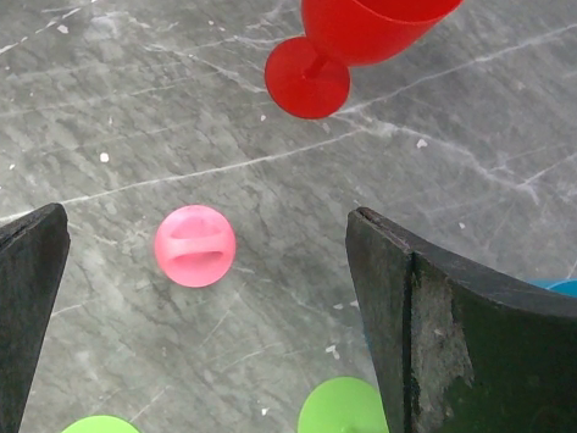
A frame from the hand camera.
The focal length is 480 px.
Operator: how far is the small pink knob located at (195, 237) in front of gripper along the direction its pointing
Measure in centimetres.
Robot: 3.8 cm.
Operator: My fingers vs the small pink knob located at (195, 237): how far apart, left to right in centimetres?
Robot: Left: 1.2 cm.
